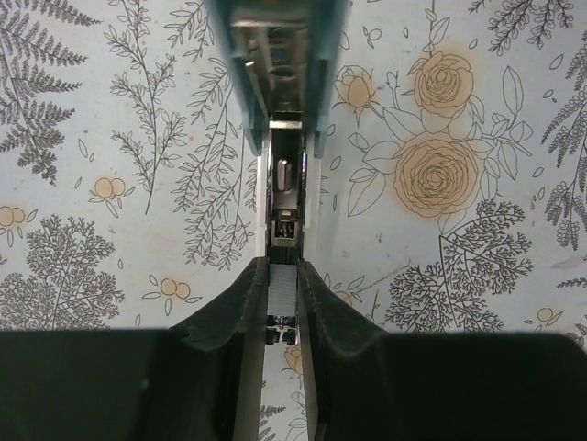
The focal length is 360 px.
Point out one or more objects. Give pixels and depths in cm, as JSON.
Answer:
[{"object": "light-blue stapler", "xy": [274, 65], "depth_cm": 9.5}, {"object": "small grey staple block", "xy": [282, 287], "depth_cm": 15.8}]

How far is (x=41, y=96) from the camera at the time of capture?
176 millimetres

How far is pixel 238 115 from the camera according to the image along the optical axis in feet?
0.559

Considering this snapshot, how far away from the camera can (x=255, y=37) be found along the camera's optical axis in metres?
0.081

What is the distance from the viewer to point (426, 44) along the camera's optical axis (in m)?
0.158

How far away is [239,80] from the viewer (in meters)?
0.101

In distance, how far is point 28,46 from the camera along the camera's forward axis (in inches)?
6.76

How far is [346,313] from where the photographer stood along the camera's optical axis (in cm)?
8.9

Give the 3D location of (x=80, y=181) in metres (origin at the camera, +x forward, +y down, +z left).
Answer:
(0.184, -0.022, 0.106)

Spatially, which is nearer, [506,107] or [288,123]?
[288,123]

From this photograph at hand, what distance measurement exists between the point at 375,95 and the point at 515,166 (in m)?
0.073

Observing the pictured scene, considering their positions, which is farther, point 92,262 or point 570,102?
point 92,262

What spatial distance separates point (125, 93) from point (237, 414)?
6.34 inches

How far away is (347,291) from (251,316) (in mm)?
107

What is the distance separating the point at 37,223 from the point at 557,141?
10.26 inches

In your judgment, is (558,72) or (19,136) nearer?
(558,72)

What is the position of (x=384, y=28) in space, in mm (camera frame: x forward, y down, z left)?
(158, -86, -44)

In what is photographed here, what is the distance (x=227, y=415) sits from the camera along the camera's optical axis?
0.059 metres
